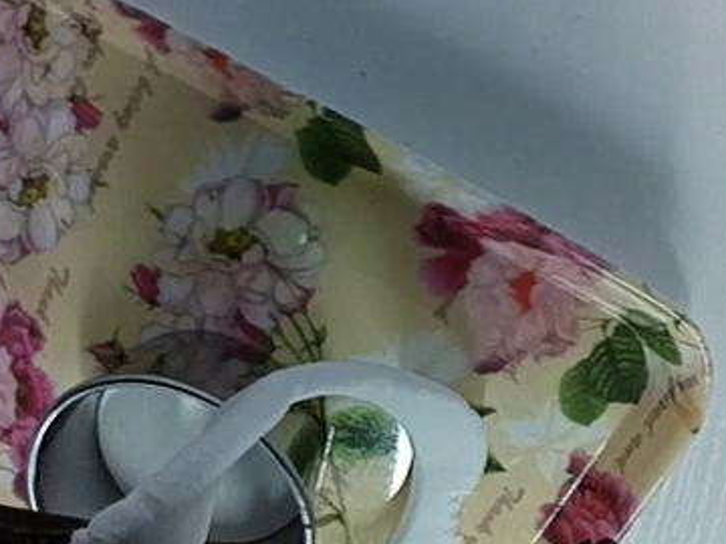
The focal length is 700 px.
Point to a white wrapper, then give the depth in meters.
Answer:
(440, 494), 0.142 meters

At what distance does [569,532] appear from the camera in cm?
15.3

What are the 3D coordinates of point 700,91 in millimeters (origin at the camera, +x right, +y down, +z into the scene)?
(73, -39, 135)

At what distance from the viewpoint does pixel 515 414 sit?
153 millimetres

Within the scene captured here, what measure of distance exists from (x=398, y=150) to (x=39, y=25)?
91 mm

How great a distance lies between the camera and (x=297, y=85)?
144 mm

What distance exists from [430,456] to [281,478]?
0.122ft

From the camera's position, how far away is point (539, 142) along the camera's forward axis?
142 mm

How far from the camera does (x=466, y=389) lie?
15.3 centimetres

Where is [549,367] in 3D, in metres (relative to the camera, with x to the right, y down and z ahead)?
(0.041, 0.022, 0.150)

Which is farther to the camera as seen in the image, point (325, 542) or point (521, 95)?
point (325, 542)

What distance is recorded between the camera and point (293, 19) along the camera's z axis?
14.1 cm

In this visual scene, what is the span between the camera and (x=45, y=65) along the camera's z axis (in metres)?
0.15

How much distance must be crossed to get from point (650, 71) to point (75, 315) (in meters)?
0.14

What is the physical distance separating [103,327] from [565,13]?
12.6 cm

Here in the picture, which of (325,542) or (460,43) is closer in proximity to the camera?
(460,43)

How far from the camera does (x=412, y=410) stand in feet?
0.42
